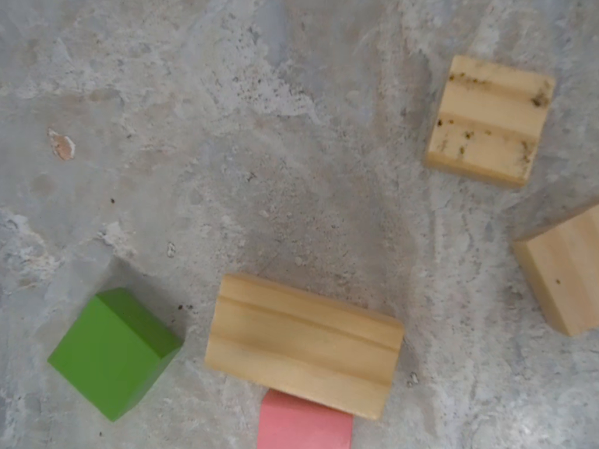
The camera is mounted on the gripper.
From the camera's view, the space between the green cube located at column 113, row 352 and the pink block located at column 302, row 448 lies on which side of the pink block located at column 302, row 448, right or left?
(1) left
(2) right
(1) left
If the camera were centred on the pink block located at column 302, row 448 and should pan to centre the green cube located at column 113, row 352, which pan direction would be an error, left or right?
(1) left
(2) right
(2) right
